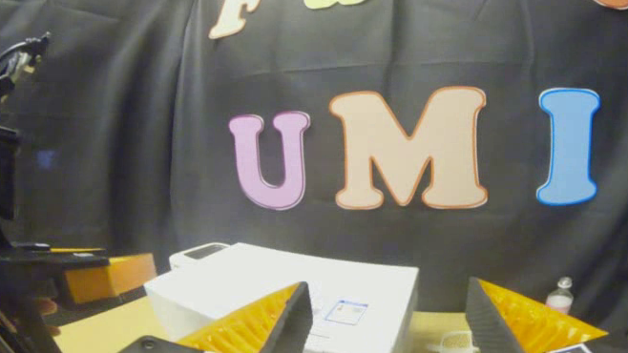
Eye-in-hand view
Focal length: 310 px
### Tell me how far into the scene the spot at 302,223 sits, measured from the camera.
~782 millimetres

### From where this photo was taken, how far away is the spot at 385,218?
~692 millimetres

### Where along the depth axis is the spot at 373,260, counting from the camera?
~716 millimetres

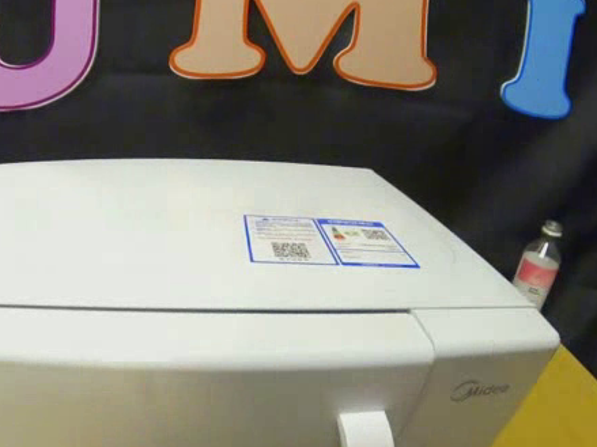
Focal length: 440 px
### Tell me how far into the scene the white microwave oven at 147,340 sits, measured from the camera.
~128 millimetres

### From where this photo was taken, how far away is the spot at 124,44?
~467 millimetres

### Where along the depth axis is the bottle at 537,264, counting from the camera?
~488 millimetres

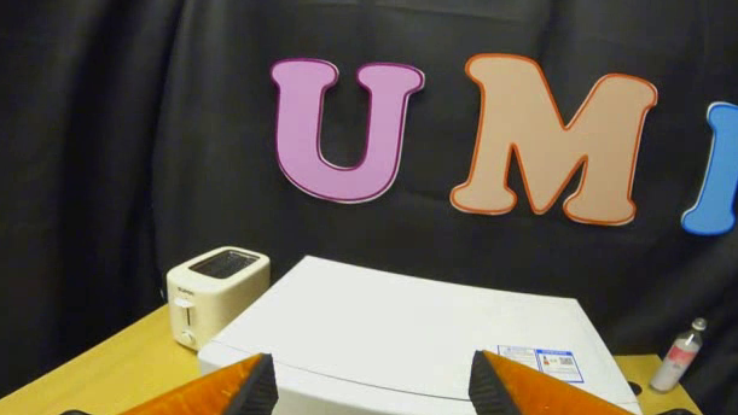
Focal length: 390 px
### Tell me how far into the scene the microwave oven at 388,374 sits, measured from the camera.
~279 millimetres

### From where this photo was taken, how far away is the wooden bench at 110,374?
~441 millimetres

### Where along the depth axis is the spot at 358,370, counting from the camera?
~280 millimetres

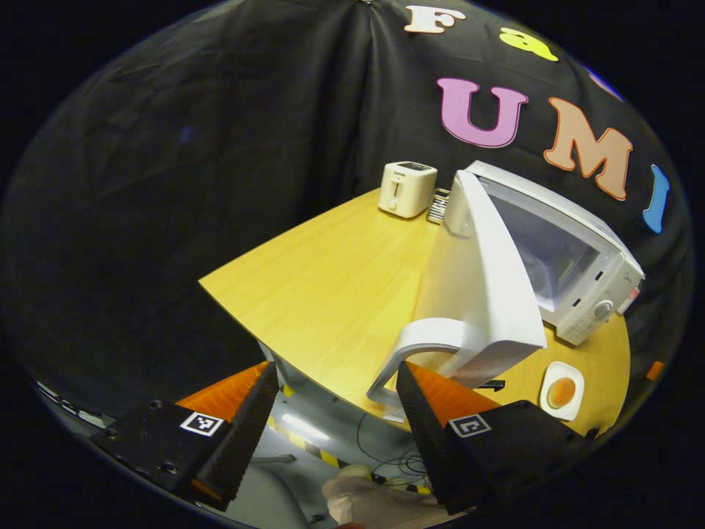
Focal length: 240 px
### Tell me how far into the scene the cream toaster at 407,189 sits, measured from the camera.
~601 millimetres

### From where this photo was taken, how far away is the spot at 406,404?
~109 millimetres

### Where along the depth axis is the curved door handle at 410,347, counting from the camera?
~124 millimetres

